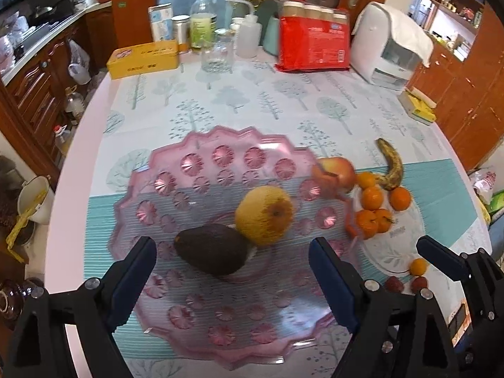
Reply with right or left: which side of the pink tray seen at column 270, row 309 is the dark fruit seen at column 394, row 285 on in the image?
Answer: Right
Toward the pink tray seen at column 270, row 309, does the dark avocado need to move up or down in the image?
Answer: Down
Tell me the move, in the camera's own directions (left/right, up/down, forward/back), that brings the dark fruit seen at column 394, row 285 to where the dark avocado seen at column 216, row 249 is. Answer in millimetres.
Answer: Left: 252 millimetres, up: 82 millimetres, back: 7 millimetres
